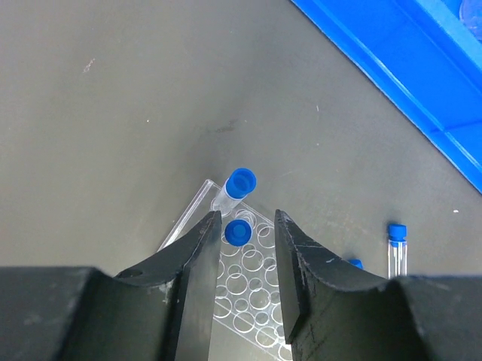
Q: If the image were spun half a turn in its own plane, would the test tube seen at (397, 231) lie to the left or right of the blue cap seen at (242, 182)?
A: Left.
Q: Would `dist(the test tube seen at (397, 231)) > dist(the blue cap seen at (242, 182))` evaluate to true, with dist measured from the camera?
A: Yes.
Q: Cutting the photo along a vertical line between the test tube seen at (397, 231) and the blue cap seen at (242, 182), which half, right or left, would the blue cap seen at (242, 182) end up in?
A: Left.
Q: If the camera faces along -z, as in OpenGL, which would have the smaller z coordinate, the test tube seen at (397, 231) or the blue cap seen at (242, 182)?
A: The test tube.
